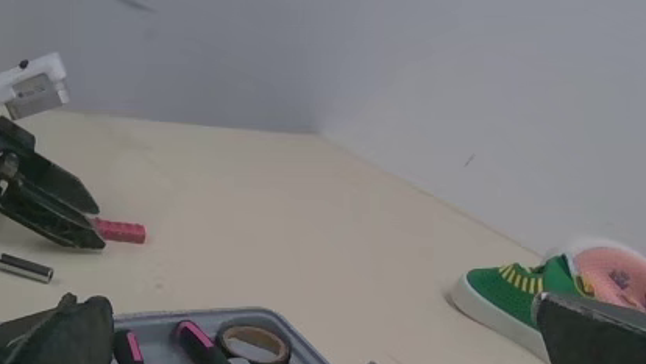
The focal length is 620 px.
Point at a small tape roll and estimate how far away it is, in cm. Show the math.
Pixel: (250, 342)
Edge pixels: (222, 329), (287, 363)
Size in the image = √((287 - 222)² + (363 - 329)²) = 73 px
Real size ≈ 4.3 cm
Distance from the camera = focal length · real size / size in the image = 620 · 4.3 / 73 = 36.5 cm
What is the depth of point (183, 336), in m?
0.34
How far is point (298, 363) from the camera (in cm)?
35.1
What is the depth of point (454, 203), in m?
0.81
